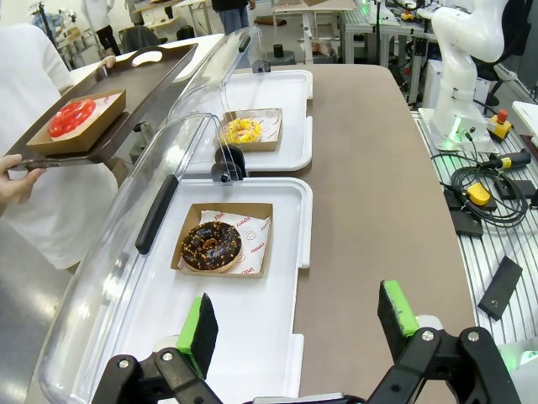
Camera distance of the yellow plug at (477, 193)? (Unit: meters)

0.633 m.

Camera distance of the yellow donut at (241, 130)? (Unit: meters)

0.652 m.

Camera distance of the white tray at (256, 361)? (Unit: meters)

0.353 m.

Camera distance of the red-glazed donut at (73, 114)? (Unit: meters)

0.372 m.

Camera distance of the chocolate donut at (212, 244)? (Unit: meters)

0.452 m.

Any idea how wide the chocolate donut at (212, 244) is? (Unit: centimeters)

9.0 cm.

